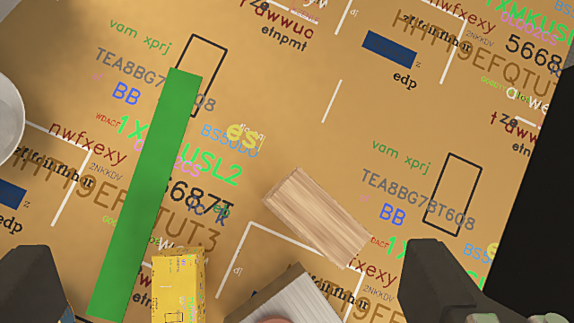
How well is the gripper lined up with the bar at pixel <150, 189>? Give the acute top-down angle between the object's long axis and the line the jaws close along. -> 73 deg
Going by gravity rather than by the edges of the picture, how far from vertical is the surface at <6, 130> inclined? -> 90 deg
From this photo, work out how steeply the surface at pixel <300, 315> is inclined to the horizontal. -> 0 deg
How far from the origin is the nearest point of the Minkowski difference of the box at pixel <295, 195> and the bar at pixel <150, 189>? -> 9.5 cm
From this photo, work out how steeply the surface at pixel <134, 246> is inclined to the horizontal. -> 0 deg
